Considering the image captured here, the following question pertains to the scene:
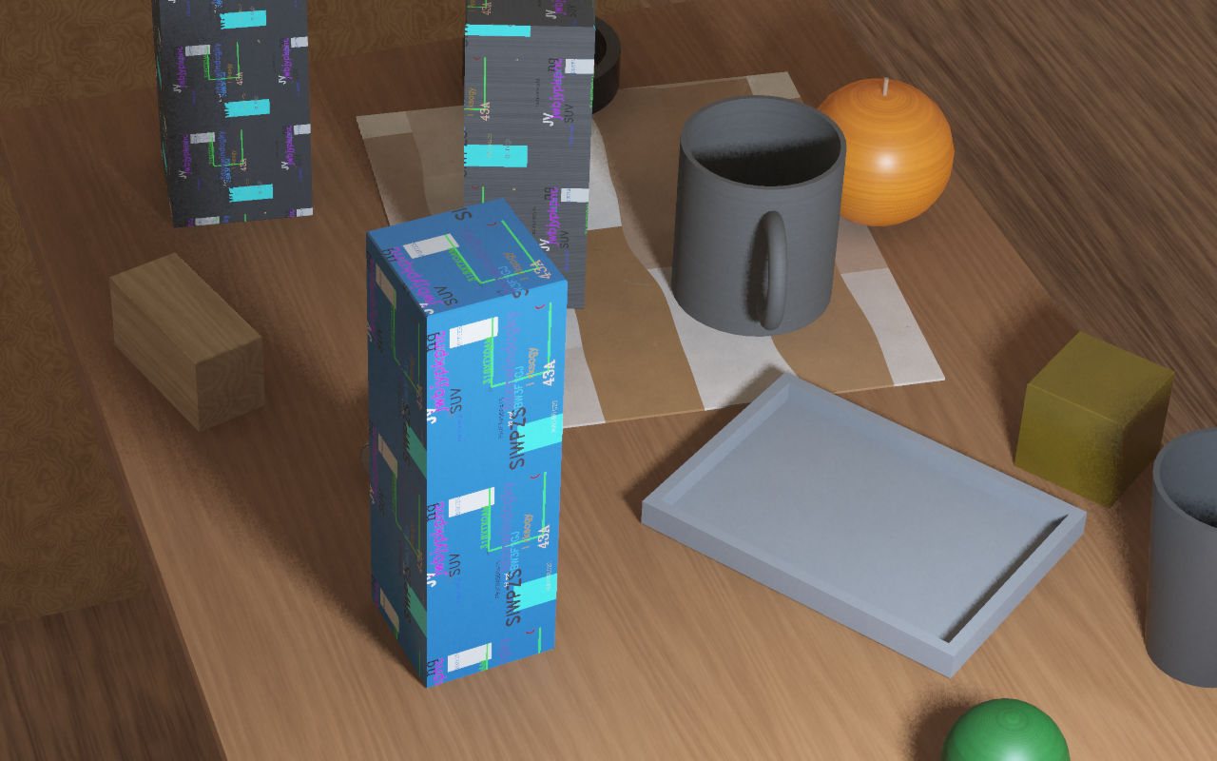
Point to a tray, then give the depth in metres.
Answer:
(865, 522), 1.496 metres

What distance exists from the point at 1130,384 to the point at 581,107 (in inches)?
12.11

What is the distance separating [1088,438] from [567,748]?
31.5 centimetres

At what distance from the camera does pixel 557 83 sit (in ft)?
5.04

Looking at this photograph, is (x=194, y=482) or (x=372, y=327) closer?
(x=372, y=327)

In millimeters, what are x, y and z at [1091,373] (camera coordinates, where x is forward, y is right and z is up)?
(1515, 239, 4)

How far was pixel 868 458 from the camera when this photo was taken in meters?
1.53

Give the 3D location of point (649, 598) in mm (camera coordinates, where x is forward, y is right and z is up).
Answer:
(1455, 20, -104)

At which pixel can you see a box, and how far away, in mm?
[532, 121], 1549 mm

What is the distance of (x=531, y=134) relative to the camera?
1.55 metres

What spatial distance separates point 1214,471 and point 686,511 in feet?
0.84

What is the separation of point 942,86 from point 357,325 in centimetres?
155.5

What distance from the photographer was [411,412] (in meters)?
1.32

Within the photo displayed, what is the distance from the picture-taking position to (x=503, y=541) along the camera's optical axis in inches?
53.81

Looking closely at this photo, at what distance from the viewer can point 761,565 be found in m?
1.46

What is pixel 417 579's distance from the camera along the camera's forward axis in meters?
1.37

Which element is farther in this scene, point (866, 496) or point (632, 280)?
point (632, 280)

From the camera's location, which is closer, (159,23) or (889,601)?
(889,601)

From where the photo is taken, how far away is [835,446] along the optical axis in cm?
154.1
